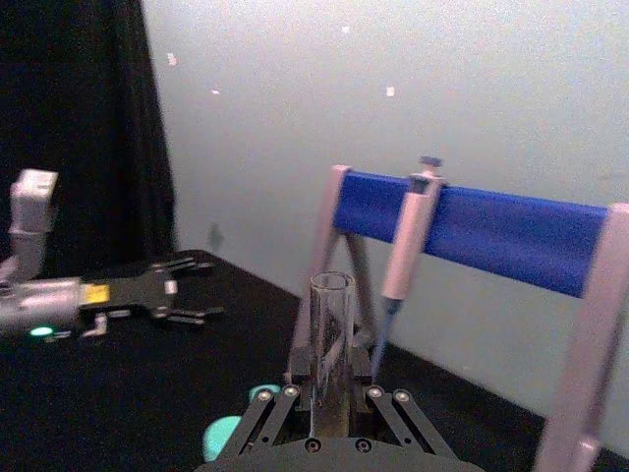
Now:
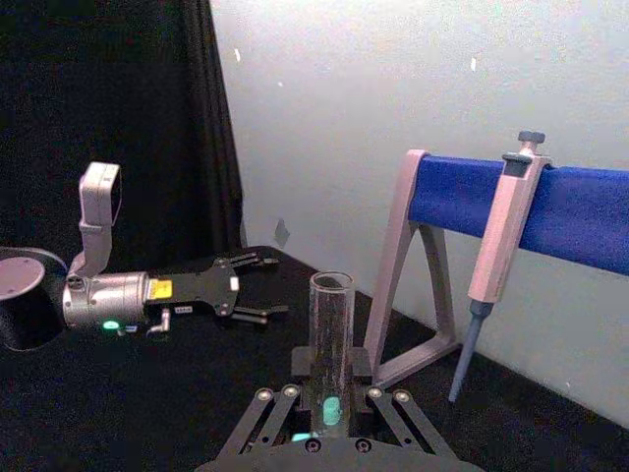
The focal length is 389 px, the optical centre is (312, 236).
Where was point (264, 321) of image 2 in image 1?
[201, 322]
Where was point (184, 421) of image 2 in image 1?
[121, 422]
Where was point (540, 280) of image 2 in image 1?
[443, 279]
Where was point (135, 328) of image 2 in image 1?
[68, 334]
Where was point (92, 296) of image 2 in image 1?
[23, 302]
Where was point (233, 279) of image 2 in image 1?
[170, 283]
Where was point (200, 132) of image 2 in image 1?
[131, 134]
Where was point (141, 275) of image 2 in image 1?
[75, 281]
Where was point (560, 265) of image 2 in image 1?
[459, 266]
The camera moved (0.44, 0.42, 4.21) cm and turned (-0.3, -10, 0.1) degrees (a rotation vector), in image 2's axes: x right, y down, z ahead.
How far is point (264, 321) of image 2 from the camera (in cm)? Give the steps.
In image 1: (201, 322)
Lens distortion: small
Corrected for the turn = (201, 322) rotated by (0.3, 10, -0.1) degrees = (272, 317)
Parallax in x = 272 - 264 = 8 px, too small to triangulate
Depth: about 40.1 cm
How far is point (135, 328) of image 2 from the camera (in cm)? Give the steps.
In image 1: (68, 334)
Lens distortion: small
Corrected for the turn = (68, 334) rotated by (0.3, 10, -0.1) degrees = (154, 324)
Parallax in x = 154 - 135 = 19 px
Pixels from centre = 154 - 312 = -158 px
Depth = (focal length * move right - pixels from centre * move ahead) / parallax = (389 * 0.44 - (-158) * 4.21) / 19 = (171.16 - (-665.18)) / 19 = 836.34 / 19 = 44.0 cm
